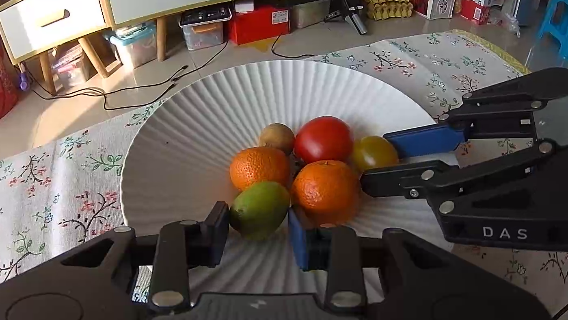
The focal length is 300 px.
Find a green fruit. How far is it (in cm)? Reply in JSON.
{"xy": [258, 210], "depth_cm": 14.2}
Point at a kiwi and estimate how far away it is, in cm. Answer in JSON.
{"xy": [277, 135], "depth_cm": 19.5}
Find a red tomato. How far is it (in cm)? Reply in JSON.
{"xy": [324, 139], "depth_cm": 18.5}
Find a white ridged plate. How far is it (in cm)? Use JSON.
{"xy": [175, 170], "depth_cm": 18.4}
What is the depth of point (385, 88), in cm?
21.9
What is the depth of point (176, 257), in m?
0.079
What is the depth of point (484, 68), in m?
0.312
